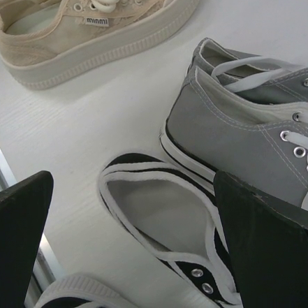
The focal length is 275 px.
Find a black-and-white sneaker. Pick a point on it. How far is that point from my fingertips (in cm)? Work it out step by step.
Where the fingertips would meet: at (131, 179), depth ≈ 14.9 cm
Black-and-white sneaker: at (152, 218), depth ≈ 27.6 cm
Ahead = object depth - fingertip depth = 27.6 - 14.9 = 12.7 cm
Right of the fingertips ≈ 1.8 cm
Down from the fingertips ≈ 5.6 cm
Total distance = √(ahead² + right² + down²) = √(12.7² + 1.8² + 5.6²) = 14.0 cm
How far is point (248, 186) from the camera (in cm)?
12.0
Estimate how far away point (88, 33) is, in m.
0.278
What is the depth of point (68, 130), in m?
0.312
